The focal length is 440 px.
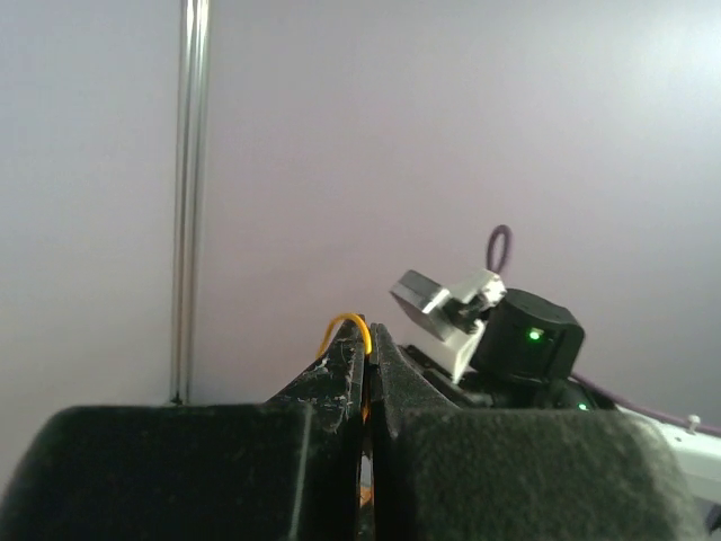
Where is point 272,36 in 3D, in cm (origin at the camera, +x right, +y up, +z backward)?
(-15.4, 38.5, -70.6)

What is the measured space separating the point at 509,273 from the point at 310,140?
1.283 ft

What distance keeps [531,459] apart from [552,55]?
69.9 cm

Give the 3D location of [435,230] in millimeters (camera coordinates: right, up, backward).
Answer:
(110, 71, -712)

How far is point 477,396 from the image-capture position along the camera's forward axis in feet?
1.064

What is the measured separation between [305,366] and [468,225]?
16.18 inches

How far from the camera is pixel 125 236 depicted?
0.722 meters

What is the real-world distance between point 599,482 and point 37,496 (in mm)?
40

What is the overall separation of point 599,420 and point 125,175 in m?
0.787

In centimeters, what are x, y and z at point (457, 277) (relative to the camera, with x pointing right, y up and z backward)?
(14.9, -0.5, -72.5)

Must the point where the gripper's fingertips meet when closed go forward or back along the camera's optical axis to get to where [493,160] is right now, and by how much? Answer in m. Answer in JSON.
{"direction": "forward", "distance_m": 0.512}

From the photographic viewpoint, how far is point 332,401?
0.265 feet

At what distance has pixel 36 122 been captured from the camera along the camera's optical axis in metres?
0.537

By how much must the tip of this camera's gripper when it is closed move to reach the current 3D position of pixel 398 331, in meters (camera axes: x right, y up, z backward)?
(0.055, -0.083, -0.628)

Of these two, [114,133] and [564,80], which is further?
[114,133]

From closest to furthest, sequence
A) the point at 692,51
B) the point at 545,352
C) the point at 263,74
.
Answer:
the point at 545,352 → the point at 692,51 → the point at 263,74

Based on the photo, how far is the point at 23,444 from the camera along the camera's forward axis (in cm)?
63.8

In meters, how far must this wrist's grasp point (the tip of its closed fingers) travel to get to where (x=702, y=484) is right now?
0.386

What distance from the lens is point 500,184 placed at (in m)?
0.666

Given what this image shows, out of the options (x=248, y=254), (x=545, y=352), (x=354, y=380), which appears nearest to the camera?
(x=354, y=380)

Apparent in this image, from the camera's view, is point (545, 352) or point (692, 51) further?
point (692, 51)

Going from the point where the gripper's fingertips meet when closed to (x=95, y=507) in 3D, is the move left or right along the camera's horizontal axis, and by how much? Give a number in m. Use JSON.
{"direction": "left", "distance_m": 0.018}

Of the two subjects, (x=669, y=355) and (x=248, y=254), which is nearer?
(x=669, y=355)

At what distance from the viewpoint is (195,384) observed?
959 mm

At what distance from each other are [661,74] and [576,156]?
5.55 inches

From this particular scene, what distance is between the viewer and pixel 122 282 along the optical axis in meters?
0.740

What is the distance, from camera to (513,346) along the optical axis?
0.326 metres
